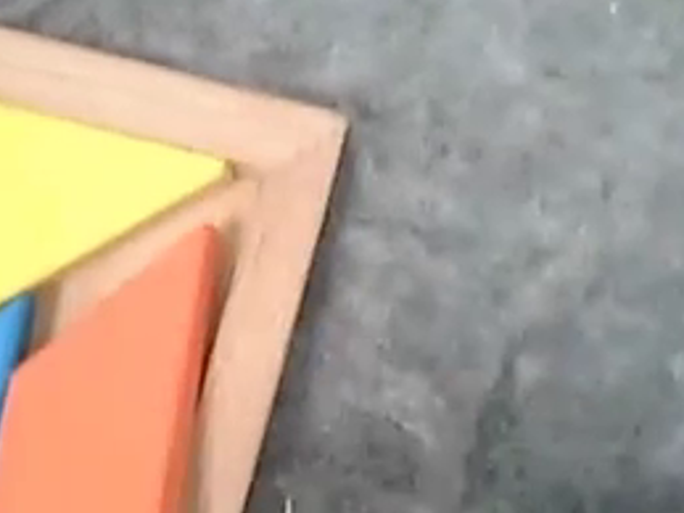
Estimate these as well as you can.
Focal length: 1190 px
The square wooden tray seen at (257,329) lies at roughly 16.4 centimetres from the camera.
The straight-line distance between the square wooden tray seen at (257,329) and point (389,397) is 2.2 centimetres.
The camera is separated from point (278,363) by 16.4 centimetres.
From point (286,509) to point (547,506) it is 3.7 centimetres.
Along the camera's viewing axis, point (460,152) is 17.8 centimetres out.
